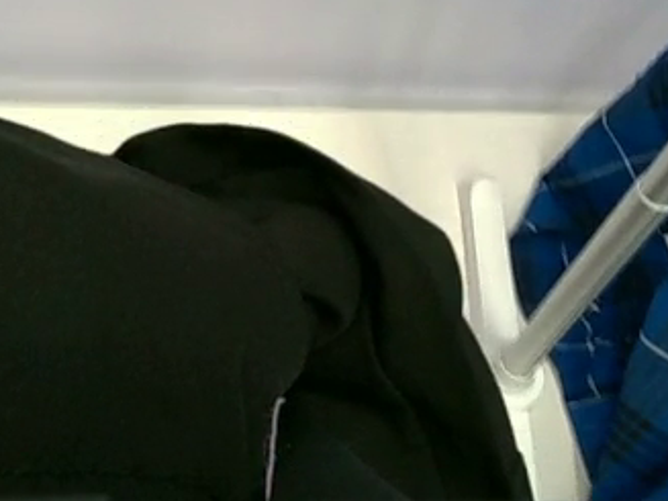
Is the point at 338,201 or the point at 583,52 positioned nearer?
the point at 338,201

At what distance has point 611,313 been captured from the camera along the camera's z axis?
64.9 cm

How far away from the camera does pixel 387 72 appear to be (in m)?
0.76

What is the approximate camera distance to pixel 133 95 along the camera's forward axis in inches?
28.69

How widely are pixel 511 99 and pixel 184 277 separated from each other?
73.4 cm

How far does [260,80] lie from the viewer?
0.75m

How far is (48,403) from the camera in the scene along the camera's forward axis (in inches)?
3.39

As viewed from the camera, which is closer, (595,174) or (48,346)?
(48,346)

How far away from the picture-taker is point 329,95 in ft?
2.51

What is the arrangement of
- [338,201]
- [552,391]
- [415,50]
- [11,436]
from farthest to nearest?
[415,50], [552,391], [338,201], [11,436]

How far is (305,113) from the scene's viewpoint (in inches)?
29.48

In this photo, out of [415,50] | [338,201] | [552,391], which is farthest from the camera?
[415,50]

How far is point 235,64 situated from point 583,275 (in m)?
0.39

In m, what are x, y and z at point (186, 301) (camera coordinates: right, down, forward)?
(-0.020, 0.007, 0.104)

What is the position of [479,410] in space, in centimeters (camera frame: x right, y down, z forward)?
(2.6, 2.9, 15.0)

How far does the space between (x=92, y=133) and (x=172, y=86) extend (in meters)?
0.09

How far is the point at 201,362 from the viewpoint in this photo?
0.327 ft

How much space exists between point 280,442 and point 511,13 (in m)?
0.68

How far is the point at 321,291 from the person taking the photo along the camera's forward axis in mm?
138

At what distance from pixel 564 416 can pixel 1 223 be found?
58.1 centimetres

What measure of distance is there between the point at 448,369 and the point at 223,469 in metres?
0.07

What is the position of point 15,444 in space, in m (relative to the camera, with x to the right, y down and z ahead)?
(-0.034, 0.021, 0.082)

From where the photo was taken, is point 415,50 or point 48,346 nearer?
point 48,346
